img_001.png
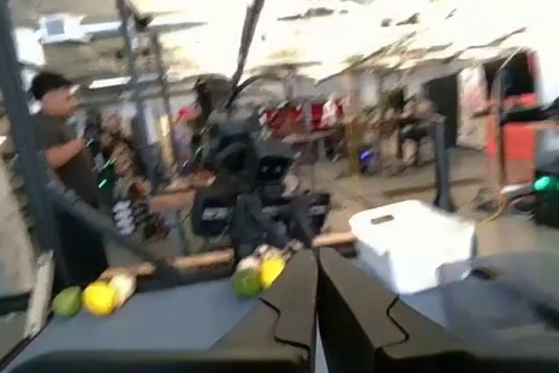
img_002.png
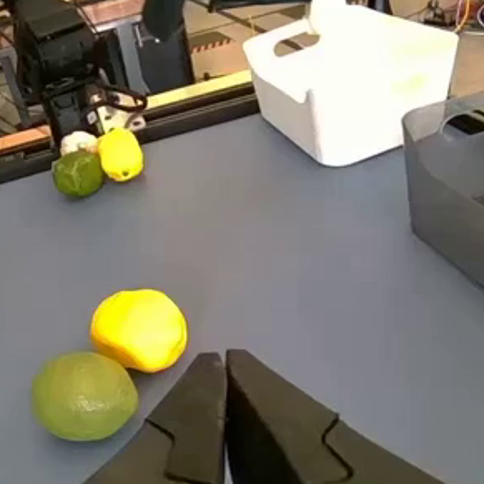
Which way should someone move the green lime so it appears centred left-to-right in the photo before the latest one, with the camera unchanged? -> right
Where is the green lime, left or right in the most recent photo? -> left
